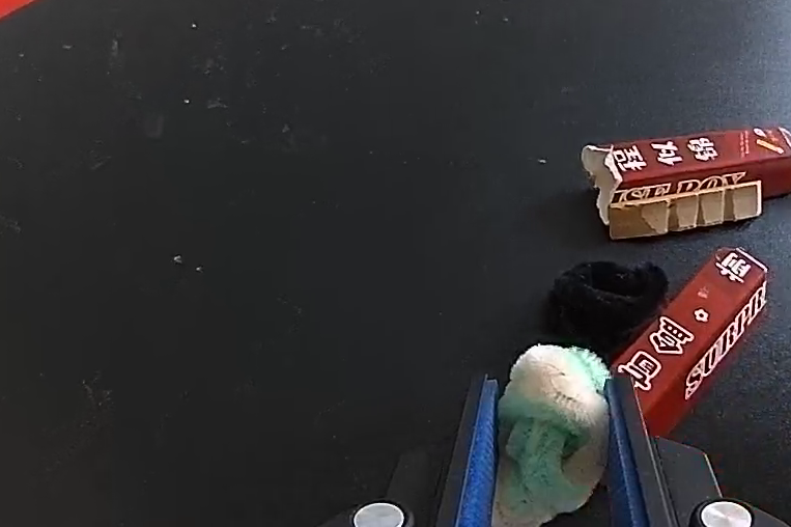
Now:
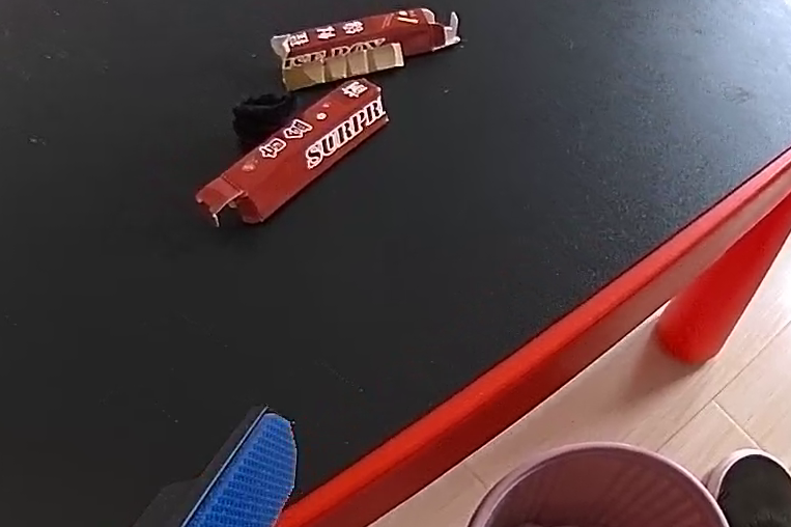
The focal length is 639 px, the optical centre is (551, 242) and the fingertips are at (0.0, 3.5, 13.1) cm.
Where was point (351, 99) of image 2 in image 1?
[733, 284]
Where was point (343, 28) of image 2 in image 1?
[690, 149]
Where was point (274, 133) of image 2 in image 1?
[632, 329]
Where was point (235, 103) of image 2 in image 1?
[554, 271]
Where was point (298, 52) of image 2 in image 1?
[632, 182]
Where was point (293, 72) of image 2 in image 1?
[626, 213]
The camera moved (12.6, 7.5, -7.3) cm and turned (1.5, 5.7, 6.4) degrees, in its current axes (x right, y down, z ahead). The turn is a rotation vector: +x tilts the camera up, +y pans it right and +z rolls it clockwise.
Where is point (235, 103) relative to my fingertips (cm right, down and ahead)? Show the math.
Match in image 1: (554, 271)
Lens distortion: too large to triangulate
Depth ≈ 27.4 cm
Right of the camera ≈ -15.1 cm
Down from the camera ≈ -6.7 cm
From the fingertips = (right, down, depth) - fingertips = (-15.1, -6.7, 27.4) - (0.0, 3.5, 13.1) = (-15.1, -10.2, 14.3) cm
Would closing now pinch that exact spot? no
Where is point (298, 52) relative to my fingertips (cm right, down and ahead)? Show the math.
Match in image 1: (632, 182)
Lens distortion: too large to triangulate
Depth ≈ 28.1 cm
Right of the camera ≈ -12.2 cm
Down from the camera ≈ -9.2 cm
From the fingertips = (right, down, depth) - fingertips = (-12.2, -9.2, 28.1) - (0.0, 3.5, 13.1) = (-12.2, -12.7, 15.0) cm
Would closing now pinch that exact spot? no
